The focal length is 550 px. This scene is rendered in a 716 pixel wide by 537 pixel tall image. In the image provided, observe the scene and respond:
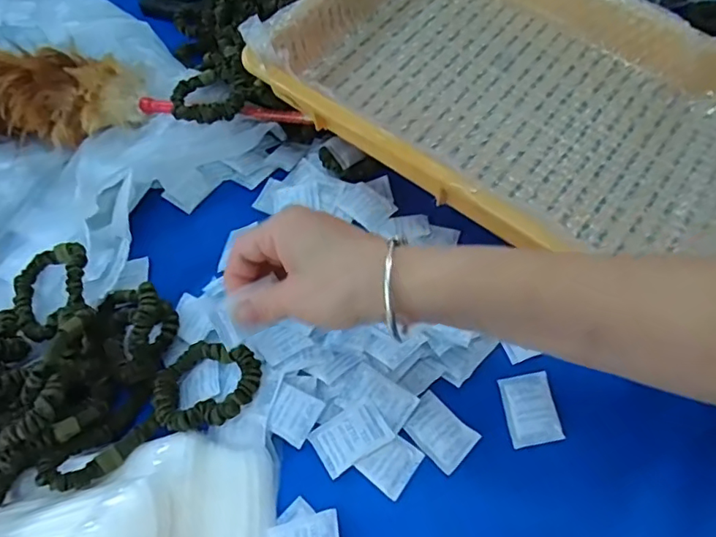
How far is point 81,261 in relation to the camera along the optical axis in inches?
16.87

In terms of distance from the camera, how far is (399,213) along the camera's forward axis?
46.9cm

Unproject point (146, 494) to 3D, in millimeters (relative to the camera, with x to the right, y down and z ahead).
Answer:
(-122, 130, 318)

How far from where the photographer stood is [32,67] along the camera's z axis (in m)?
0.52

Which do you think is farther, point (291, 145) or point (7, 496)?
point (291, 145)

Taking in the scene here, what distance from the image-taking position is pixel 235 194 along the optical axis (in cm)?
52.2

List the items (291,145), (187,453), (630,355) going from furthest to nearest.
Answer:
(291,145) > (187,453) > (630,355)

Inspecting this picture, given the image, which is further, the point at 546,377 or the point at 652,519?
the point at 546,377

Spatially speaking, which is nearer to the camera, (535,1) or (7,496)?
(7,496)

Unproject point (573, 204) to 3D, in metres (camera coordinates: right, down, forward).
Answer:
(0.165, -0.049, 0.414)

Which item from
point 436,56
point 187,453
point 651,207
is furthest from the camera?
point 436,56

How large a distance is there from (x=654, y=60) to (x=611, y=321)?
32.2 centimetres

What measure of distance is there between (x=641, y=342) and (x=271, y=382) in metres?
0.23

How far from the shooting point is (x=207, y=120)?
0.49 meters

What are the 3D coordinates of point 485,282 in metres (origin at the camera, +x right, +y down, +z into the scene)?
(0.061, 0.007, 0.260)

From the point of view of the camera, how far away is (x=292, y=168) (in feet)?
1.69

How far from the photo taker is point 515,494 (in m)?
0.33

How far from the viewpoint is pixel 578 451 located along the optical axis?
0.34 m

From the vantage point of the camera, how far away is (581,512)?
0.32m

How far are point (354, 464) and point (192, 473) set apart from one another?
0.335 feet

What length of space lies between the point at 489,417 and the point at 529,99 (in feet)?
0.89

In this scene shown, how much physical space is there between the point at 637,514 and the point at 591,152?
268 millimetres

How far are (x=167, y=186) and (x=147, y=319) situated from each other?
0.667 feet
